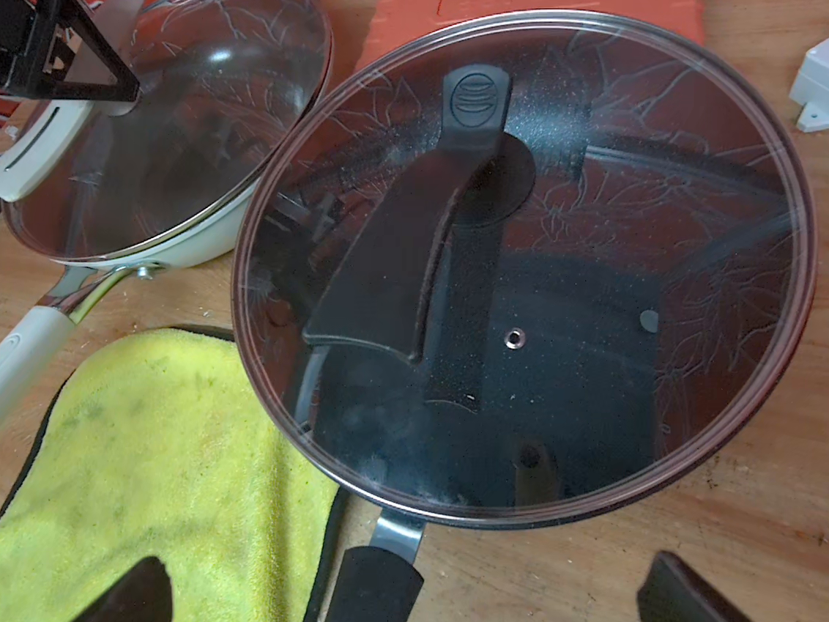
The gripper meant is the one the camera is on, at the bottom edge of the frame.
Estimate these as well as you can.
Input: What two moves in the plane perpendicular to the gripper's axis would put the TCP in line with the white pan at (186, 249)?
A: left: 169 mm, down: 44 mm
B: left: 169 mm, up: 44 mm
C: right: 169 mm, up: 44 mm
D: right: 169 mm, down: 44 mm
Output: A: left: 169 mm, down: 44 mm
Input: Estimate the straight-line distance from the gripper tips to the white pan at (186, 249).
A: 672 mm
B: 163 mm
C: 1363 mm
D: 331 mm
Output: D: 331 mm
